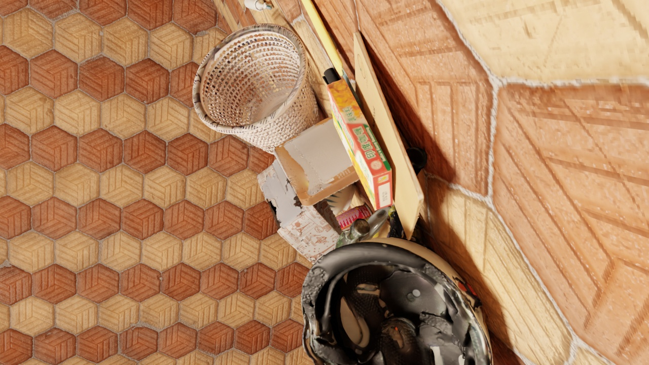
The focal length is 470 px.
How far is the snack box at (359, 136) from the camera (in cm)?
58.1
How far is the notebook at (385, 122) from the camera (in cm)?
53.7
